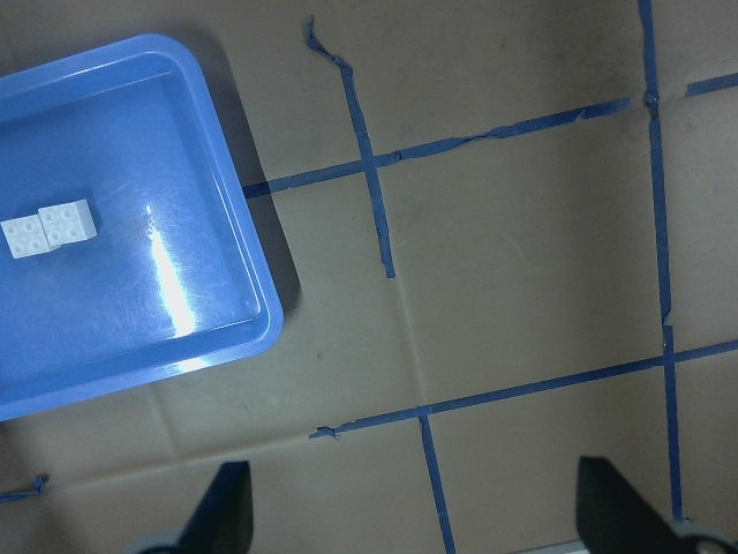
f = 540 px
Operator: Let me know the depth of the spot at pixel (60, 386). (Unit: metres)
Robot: Its depth is about 0.477 m.
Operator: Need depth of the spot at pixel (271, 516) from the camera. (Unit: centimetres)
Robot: Roughly 55.0 cm.
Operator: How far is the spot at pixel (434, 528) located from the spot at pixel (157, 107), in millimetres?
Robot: It comes to 479 mm.
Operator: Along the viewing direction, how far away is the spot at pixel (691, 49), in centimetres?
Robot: It's 42.5 cm away.
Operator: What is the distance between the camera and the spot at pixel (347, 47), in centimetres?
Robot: 42.1 cm, roughly.
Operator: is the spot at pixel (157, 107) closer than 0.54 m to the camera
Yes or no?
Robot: yes
